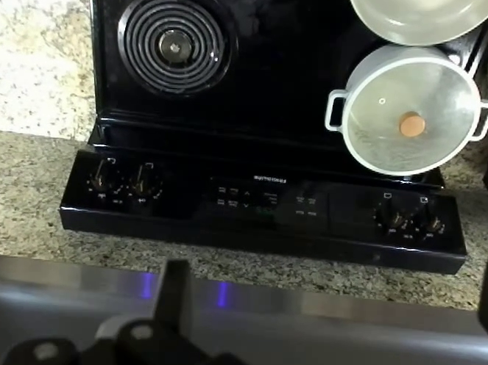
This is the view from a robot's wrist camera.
- Checking: how far is the black stove at pixel (x=280, y=88) from the white pot at pixel (x=404, y=56)?
- 25.3 centimeters.
- Set the gripper width for the white pot at pixel (x=404, y=56): how wide is it?
- 23.6 centimeters.
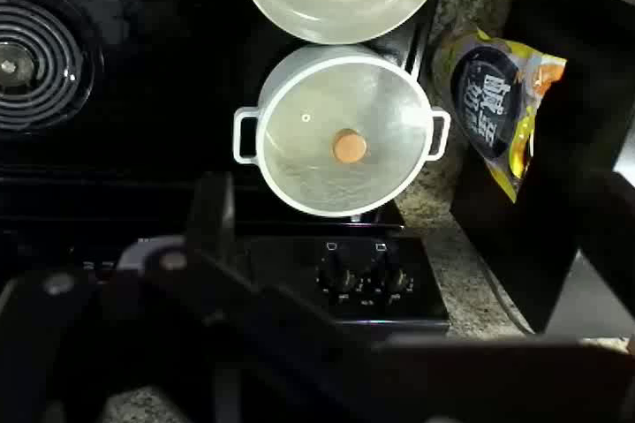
- Checking: how far is the black stove at pixel (x=162, y=100) from the lidded pot at pixel (x=321, y=171)?
- 25.0 centimeters.
- Set the gripper width for the lidded pot at pixel (x=321, y=171): how wide is it?
- 23.8 centimeters.
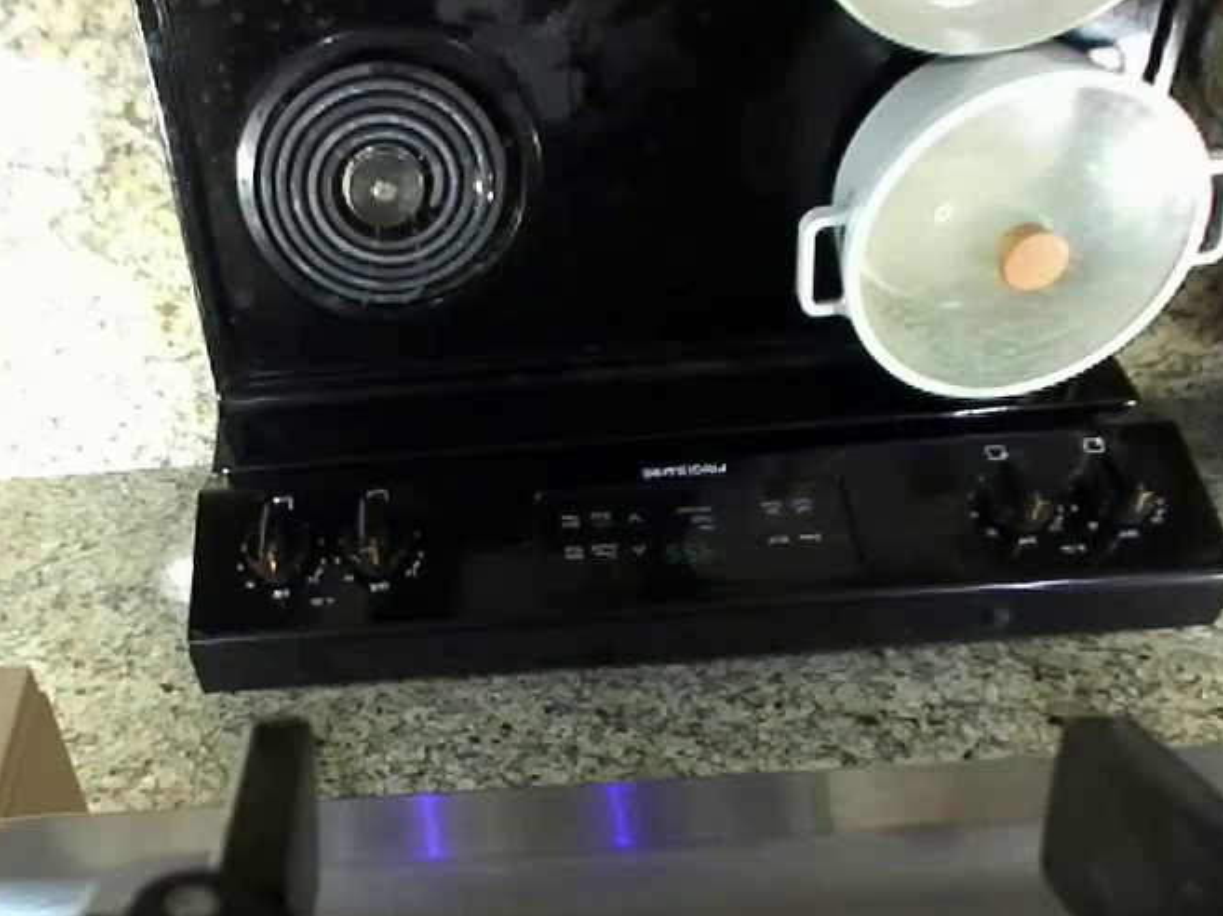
- Checking: how far is the lidded white pot at pixel (x=950, y=285) from the black stove at pixel (x=613, y=211)?
- 25.5 centimeters.
- Set the gripper width for the lidded white pot at pixel (x=950, y=285): how wide is it?
- 25.0 centimeters.
